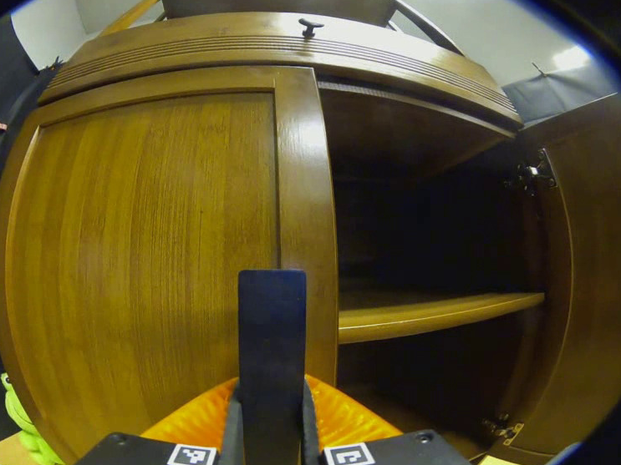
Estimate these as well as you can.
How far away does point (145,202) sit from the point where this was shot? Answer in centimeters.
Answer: 14.6
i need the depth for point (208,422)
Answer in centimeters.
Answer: 7.6
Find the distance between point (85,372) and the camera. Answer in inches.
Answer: 4.3
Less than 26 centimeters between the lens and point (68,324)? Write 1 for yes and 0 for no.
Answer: 1
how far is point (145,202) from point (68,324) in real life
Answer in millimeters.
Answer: 114
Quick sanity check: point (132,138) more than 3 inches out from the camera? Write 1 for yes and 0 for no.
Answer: 1
